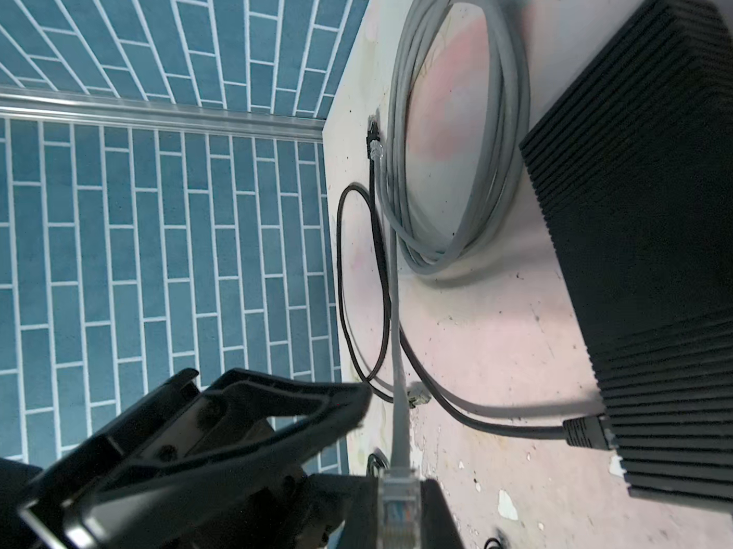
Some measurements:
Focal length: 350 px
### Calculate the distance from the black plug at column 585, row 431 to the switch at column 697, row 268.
The switch at column 697, row 268 lies at a distance from the black plug at column 585, row 431 of about 7.9 centimeters.

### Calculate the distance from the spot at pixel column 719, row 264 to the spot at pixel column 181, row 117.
The spot at pixel column 181, row 117 lies at a distance from the spot at pixel column 719, row 264 of about 78.0 centimeters.

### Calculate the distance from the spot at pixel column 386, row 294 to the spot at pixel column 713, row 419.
The spot at pixel column 713, row 419 lies at a distance from the spot at pixel column 386, row 294 of about 32.2 centimeters.

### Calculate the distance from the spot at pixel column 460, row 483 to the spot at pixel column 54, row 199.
The spot at pixel column 54, row 199 lies at a distance from the spot at pixel column 460, row 483 of about 74.1 centimeters.

